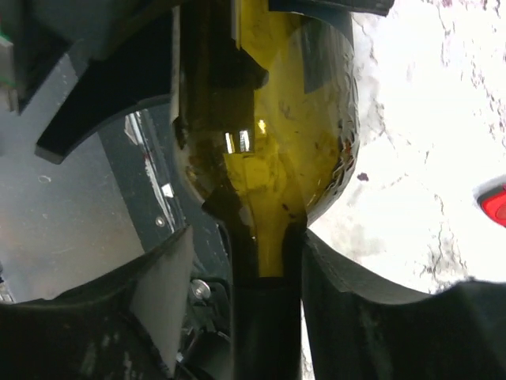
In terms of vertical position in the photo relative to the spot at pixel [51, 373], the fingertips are further up.
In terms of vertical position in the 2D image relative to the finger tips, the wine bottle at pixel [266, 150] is further up.
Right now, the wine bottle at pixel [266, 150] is 6.0 cm from the gripper tips.
